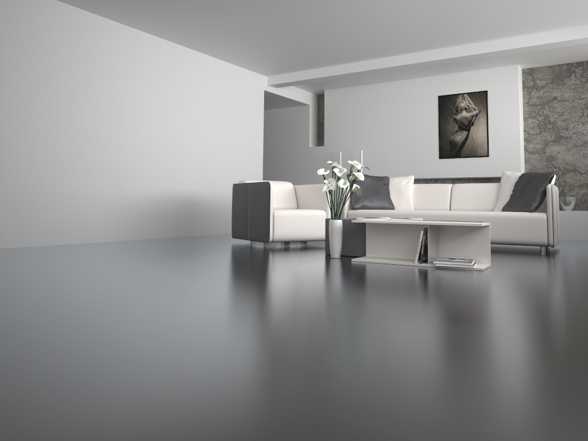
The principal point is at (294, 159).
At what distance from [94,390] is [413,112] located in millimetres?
7545

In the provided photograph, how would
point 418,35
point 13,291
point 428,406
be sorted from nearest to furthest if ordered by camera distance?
point 428,406 → point 13,291 → point 418,35

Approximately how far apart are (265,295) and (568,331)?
1.27 m

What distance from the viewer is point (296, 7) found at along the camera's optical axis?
533 cm

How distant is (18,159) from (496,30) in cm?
536

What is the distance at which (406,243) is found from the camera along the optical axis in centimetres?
398

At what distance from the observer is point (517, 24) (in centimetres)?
575

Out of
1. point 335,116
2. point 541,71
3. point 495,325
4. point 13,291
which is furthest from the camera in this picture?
point 335,116

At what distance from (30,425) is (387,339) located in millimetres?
1052

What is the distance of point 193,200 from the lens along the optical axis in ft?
22.1

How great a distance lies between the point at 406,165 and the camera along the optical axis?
8.19m

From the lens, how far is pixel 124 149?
5.84 metres

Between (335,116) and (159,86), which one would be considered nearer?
(159,86)

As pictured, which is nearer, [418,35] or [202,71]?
[418,35]

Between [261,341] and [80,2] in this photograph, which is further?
[80,2]

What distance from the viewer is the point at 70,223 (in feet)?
17.2

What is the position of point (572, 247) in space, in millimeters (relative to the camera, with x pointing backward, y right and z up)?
(-5554, 3062, -960)

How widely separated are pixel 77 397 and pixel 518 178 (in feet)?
17.3

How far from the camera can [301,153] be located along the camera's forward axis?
933 centimetres

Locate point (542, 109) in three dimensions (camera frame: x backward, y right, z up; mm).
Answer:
(-7403, 3636, 739)

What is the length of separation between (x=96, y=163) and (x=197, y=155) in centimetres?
156

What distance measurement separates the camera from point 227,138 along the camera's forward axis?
735cm

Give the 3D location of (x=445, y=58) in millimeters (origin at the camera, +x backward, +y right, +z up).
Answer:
(-6624, 1990, 1330)
